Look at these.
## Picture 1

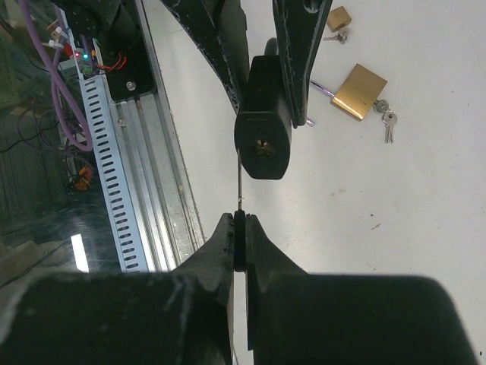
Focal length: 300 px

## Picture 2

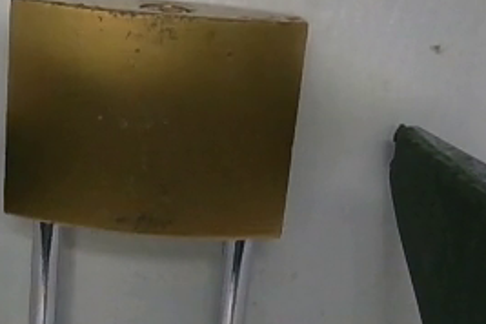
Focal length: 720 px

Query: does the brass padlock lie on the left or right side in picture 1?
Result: right
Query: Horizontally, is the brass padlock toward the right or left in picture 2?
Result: left
